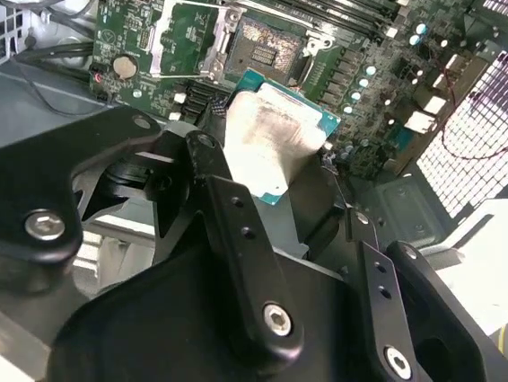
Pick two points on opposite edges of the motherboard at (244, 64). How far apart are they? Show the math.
Physical size ≈ 32.1 cm
Opposite edges: (92, 64), (468, 64)
Apparent size = 468 − 92 = 376 px
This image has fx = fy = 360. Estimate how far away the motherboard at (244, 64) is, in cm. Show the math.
Depth = focal length × physical size ÷ apparent size = 360 × 32.1 ÷ 376 = 30.7 cm
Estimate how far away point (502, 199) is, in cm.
22.1
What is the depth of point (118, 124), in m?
0.097
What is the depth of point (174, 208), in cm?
10.6
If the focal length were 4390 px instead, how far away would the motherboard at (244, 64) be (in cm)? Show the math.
Depth = focal length × physical size ÷ apparent size = 4390 × 32.1 ÷ 376 = 374.8 cm
